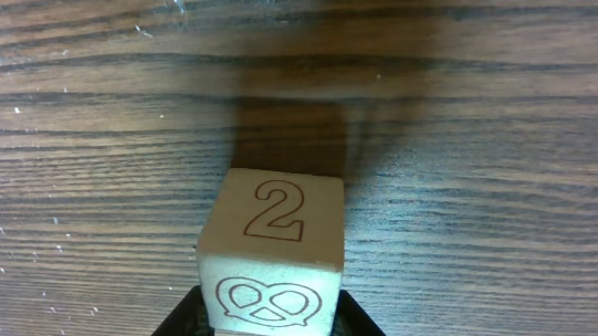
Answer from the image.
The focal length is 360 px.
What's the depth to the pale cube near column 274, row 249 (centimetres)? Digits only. 7.2
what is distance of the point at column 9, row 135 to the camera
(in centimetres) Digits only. 9.7
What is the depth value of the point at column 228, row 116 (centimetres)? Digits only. 8.7
